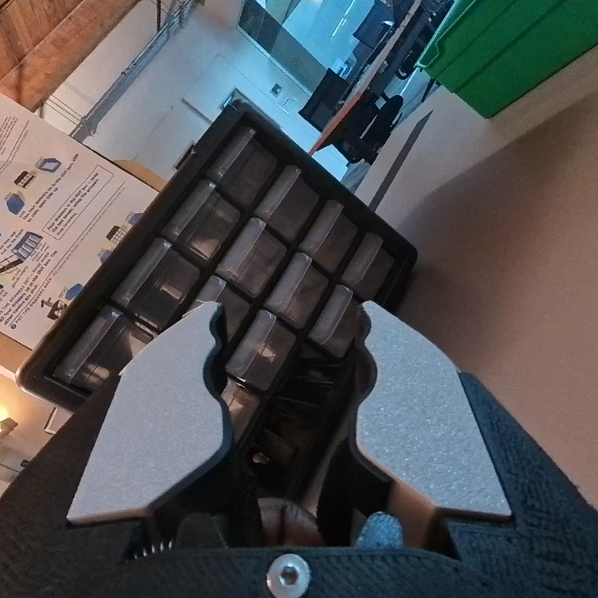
camera-to-spot at pixel column 90, row 118 distance: 4262 mm
the spot at pixel column 475, row 290 depth (from camera): 255 mm
farthest of the spot at pixel column 50, row 377 and the spot at pixel column 39, row 42: the spot at pixel column 39, row 42
camera-to-spot at pixel column 438, row 429 distance: 74 mm
range to the spot at pixel column 263, row 521: 168 mm
the spot at pixel column 522, row 335 to the spot at pixel column 90, row 118 straight line: 5199 mm
